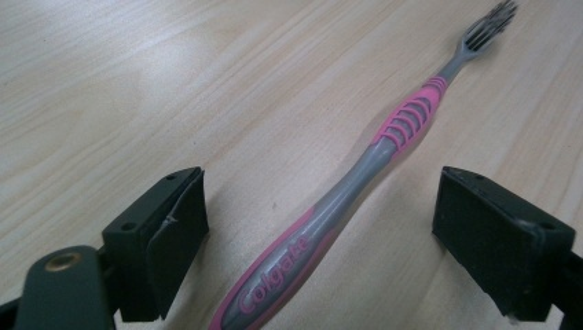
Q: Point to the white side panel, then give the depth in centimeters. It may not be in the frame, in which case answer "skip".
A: skip
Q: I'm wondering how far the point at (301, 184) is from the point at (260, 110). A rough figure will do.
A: About 4 cm.
